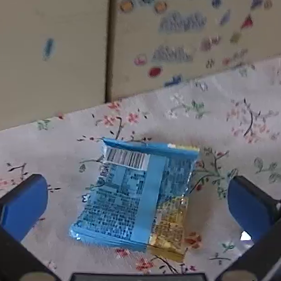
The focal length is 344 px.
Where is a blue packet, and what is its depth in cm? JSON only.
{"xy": [138, 198], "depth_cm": 20.1}
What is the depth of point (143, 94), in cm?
29.2
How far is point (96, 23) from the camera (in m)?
0.226
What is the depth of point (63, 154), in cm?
24.1
